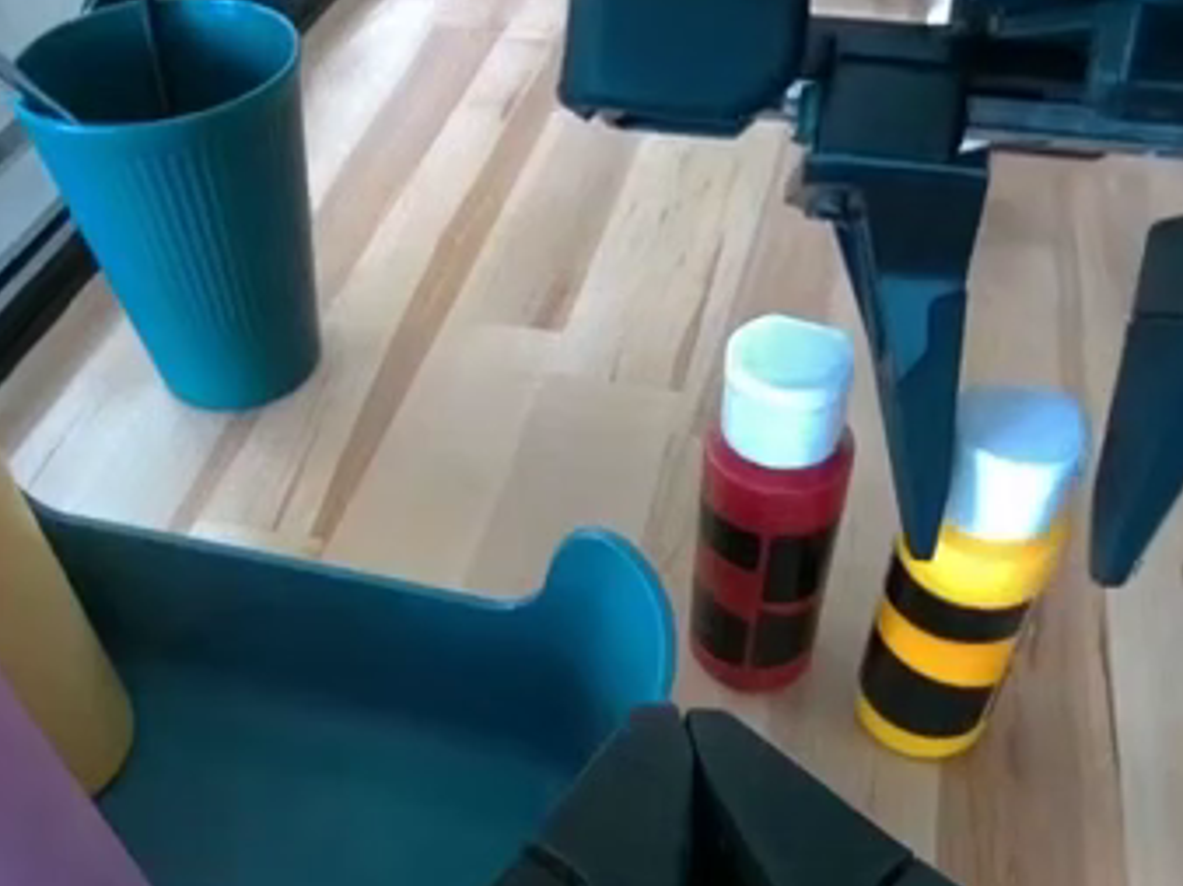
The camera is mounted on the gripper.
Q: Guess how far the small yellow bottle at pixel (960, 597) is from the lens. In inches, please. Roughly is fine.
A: 9
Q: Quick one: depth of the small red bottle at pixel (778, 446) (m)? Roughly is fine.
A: 0.24
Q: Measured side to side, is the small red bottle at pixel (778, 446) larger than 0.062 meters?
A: No
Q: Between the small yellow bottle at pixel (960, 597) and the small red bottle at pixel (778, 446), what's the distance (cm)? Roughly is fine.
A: 5
